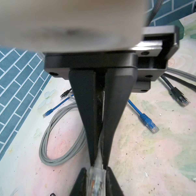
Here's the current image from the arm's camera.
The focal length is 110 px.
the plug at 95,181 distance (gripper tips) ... 1.5 cm.
